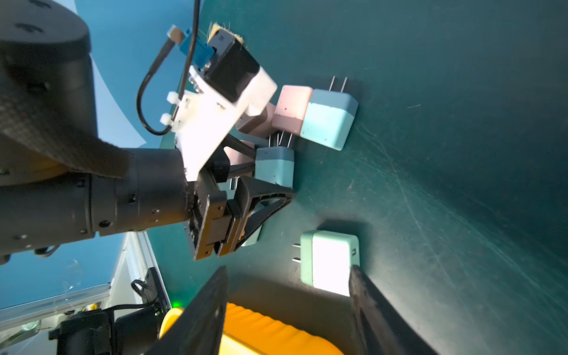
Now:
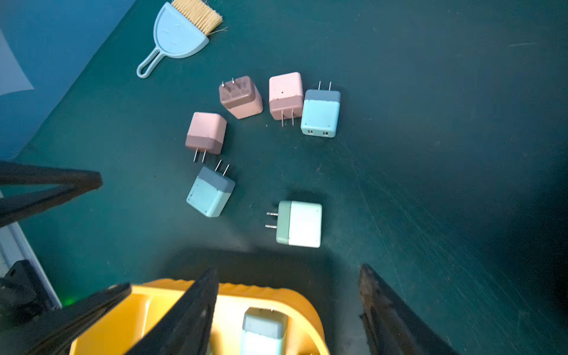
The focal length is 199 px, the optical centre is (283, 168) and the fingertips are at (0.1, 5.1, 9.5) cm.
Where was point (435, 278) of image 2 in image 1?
out of view
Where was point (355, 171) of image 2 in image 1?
[400, 186]
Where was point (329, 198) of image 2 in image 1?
[368, 227]
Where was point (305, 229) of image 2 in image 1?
[333, 270]
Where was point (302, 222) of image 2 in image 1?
[328, 261]
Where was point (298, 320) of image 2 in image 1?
out of view
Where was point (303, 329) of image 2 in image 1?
out of view
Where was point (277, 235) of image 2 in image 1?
[302, 274]
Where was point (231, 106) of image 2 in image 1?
[247, 130]
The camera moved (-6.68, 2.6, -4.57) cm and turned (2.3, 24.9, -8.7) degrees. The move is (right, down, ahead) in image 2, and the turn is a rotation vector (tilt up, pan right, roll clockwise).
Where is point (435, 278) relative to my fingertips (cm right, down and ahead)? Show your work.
Same point in image 1: out of view, so can't triangulate
Depth ≈ 19.3 cm
Right of the camera ≈ 14.7 cm
Down from the camera ≈ 9.9 cm
From the fingertips = (right, down, depth) - fingertips = (14.7, 9.9, 19.3) - (0.1, 5.1, 9.5) = (14.6, 4.8, 9.8) cm
Is that point where the fingertips would close? no
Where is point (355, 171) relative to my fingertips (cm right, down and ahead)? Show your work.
Same point in image 1: (400, 186)
Lens distortion: small
Corrected for the turn = (400, 186) rotated by (-2.3, -24.9, 8.7) degrees = (299, 200)
Disparity in x = 299 - 355 = -56 px
Pixels from centre = 299 - 283 = 16 px
Depth = (focal length · move right - pixels from centre · move ahead) / disparity = (199 · (-6.68) - 16 · (-4.57)) / (-56) = (-1329.32 - (-73.12)) / (-56) = -1256.2 / (-56) = 22.4 cm
Right of the camera = (x - centre x) · depth / focal length = (355 - 283) · 22.4 / 199 = 8.1 cm
Down from the camera = (y - centre y) · depth / focal length = (171 - 168) · 22.4 / 199 = 0.3 cm
From the fingertips = (right, down, depth) - fingertips = (8.1, 0.3, 22.4) - (0.1, 5.1, 9.5) = (8.0, -4.8, 12.9) cm
Is that point where the fingertips would close? no
